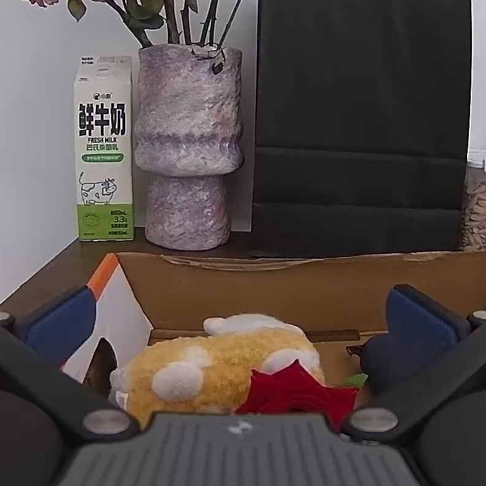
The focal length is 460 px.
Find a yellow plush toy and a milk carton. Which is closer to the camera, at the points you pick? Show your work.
Yellow plush toy: pixel (182, 375), depth ≈ 18.8 cm
Milk carton: pixel (104, 104), depth ≈ 53.2 cm
Depths: 18.8 < 53.2
Closer: yellow plush toy
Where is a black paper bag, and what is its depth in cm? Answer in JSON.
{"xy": [362, 71], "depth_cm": 49.8}
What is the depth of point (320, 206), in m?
0.517
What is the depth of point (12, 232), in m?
0.674
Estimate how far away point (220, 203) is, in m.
0.558
